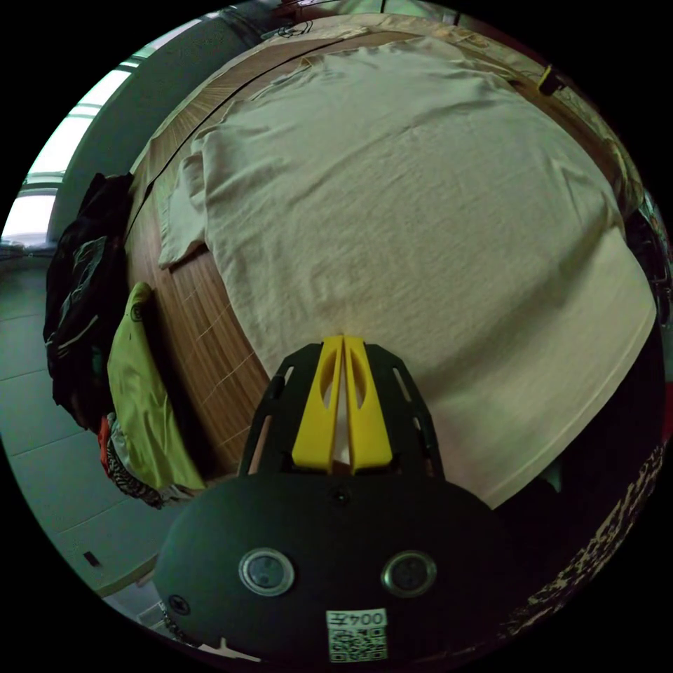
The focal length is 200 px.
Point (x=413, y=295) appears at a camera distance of 12 in.
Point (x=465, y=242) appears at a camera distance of 11 in.
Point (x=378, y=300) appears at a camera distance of 13 in.
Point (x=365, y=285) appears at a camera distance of 13 in.
